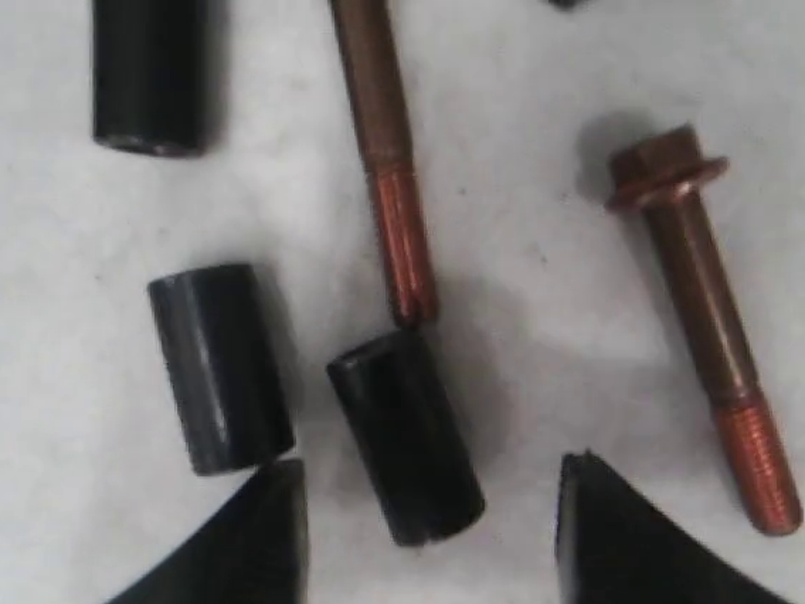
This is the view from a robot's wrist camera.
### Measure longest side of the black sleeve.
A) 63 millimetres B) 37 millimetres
B) 37 millimetres

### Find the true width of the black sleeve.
18 millimetres

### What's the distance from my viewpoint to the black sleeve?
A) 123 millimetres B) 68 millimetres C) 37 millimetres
A) 123 millimetres

